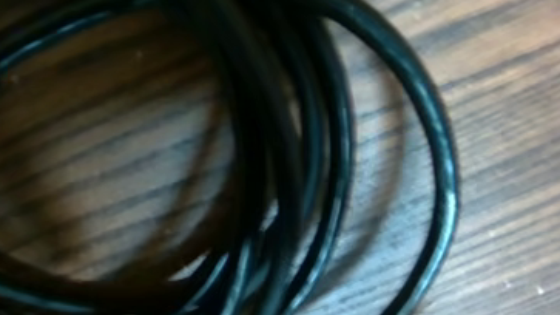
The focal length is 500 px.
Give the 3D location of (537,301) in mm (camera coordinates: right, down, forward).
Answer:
(67, 38, 132)

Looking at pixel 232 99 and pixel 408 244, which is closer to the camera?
pixel 232 99

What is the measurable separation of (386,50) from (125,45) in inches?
1.77

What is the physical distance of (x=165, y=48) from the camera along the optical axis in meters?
0.087

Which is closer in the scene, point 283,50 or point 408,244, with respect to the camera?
point 283,50

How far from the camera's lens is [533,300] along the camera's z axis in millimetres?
132

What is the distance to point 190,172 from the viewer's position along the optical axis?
0.098 meters

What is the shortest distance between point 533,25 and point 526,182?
0.036 metres

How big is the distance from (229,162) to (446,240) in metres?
0.049

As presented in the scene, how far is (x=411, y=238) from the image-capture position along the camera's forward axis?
0.115 meters

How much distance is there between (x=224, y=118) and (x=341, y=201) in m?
0.029

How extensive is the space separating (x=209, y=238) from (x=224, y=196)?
11 mm

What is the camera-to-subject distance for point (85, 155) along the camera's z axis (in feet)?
0.306

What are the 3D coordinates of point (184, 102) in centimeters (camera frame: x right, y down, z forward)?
(-1.8, -1.0, 9.2)

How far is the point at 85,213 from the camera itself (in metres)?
0.099

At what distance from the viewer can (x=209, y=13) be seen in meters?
0.076

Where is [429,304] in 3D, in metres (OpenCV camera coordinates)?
(0.037, 0.037, 0.127)

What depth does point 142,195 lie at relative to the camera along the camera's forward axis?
0.099m

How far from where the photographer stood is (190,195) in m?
0.101
